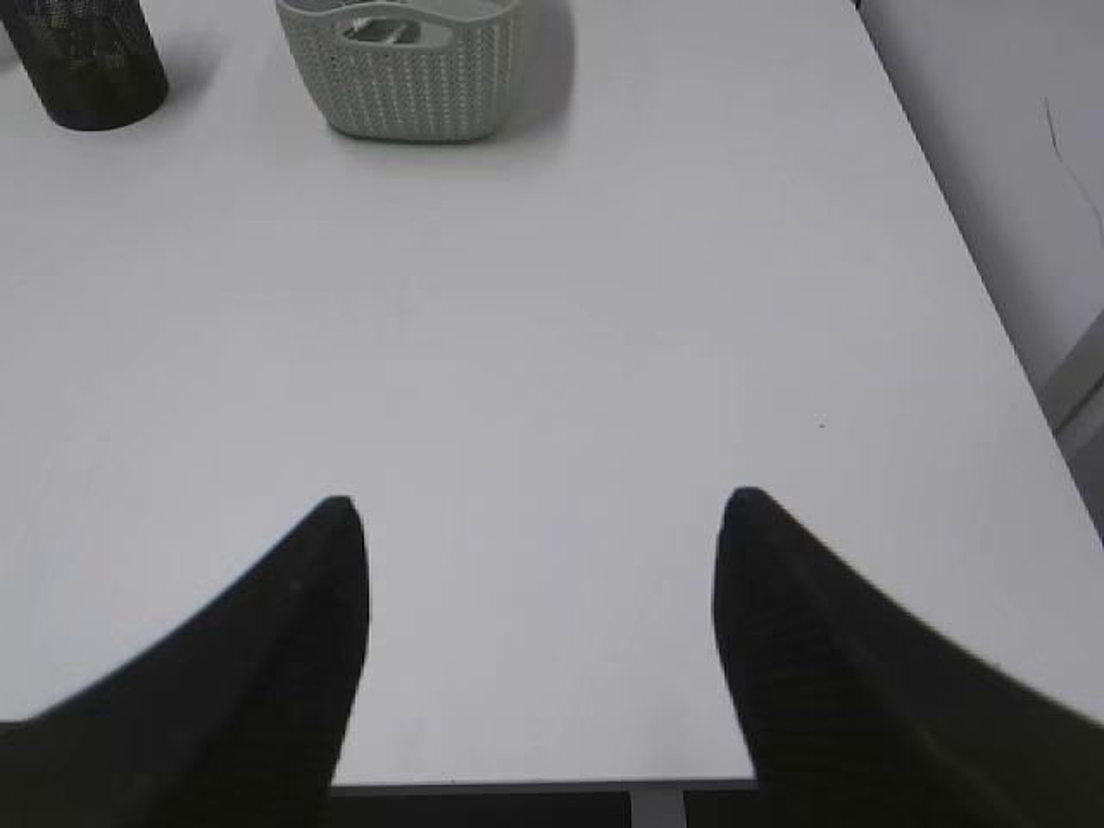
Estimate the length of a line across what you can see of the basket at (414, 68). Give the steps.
Physical size ≈ 12.8 cm
Edge pixels: (299, 72), (521, 72)
Size in pixels = 521 - 299 = 222 px
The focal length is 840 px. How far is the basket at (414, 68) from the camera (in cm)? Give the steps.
Depth = focal length * physical size / size in pixels = 840 * 12.8 / 222 = 48.4 cm
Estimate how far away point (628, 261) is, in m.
0.465
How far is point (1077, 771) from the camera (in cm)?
6.0
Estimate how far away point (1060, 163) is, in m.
0.478
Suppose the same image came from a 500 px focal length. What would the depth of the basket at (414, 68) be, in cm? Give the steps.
Depth = focal length * physical size / size in pixels = 500 * 12.8 / 222 = 28.8 cm
